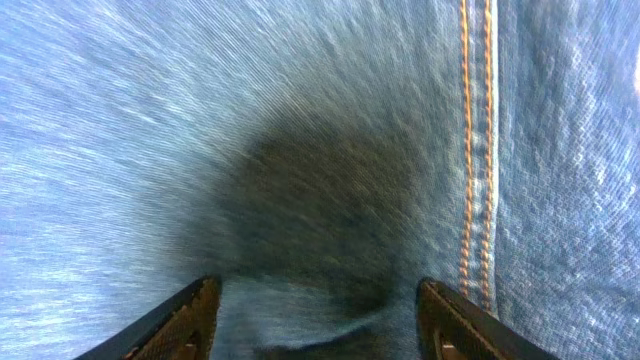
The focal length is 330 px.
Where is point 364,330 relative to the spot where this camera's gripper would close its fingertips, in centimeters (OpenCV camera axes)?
(1.6, 1.5, 1.1)

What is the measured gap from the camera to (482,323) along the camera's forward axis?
65mm

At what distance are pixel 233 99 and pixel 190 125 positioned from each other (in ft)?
0.049

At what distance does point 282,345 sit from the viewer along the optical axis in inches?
4.20

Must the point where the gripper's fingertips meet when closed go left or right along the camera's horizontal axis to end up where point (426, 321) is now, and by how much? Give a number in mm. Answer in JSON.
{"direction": "right", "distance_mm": 31}

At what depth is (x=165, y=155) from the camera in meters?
0.097

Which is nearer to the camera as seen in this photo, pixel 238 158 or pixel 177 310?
pixel 177 310

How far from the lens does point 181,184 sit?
9.8cm

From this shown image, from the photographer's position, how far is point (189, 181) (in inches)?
3.86

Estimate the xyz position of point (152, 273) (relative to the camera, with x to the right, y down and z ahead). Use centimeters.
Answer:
(-5.2, 3.0, 10.1)

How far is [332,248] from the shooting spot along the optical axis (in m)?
0.102

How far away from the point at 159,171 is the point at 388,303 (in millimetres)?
83

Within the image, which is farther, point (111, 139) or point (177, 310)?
point (111, 139)

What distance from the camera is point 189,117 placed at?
95mm

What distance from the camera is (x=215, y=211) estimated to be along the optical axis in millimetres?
100

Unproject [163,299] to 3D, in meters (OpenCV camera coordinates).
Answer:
(-0.048, 0.038, 0.101)

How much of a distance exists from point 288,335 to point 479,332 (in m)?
0.064

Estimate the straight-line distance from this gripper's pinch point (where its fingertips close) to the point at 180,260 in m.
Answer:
0.044

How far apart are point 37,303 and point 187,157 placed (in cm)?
6.4

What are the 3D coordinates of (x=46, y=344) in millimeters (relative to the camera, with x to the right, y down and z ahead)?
(-82, 50, 98)

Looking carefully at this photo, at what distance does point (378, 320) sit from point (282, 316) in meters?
0.031

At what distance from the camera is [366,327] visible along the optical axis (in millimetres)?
105

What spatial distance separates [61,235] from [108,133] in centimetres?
3.5

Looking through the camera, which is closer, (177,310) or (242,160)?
(177,310)
